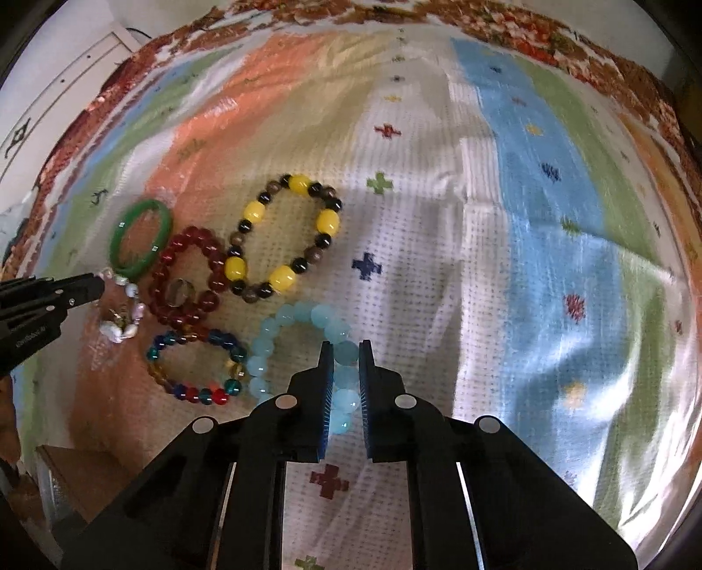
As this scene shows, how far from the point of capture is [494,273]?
0.14 metres

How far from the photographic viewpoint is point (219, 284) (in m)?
0.15

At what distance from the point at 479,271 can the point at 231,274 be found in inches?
5.60

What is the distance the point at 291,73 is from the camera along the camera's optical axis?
0.24m

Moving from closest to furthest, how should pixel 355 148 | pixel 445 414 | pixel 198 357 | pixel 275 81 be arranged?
1. pixel 445 414
2. pixel 198 357
3. pixel 355 148
4. pixel 275 81

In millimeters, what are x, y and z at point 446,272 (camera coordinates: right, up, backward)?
(52, 8, -140)

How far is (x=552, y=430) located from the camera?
0.342 feet

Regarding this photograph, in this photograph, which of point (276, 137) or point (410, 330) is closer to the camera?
point (410, 330)

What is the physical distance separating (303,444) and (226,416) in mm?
84

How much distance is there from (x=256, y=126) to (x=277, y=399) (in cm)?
23.0

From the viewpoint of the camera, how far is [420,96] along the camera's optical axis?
19.8cm

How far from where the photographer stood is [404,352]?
12.8 cm

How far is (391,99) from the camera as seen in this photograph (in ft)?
0.65

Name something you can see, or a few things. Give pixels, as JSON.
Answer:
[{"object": "light blue bead bracelet", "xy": [276, 327]}]

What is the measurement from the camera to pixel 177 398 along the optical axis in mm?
127

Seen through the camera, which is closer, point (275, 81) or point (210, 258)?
point (210, 258)

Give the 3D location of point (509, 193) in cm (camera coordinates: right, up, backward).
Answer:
(10.9, 6.4, -15.3)

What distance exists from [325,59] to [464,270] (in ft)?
1.05
